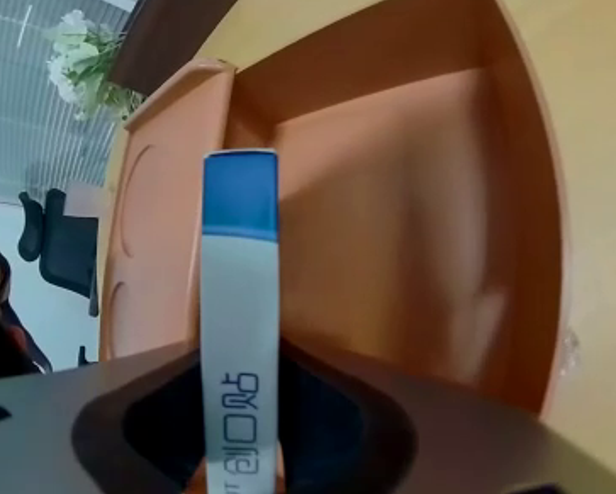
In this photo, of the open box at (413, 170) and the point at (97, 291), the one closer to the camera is the open box at (413, 170).
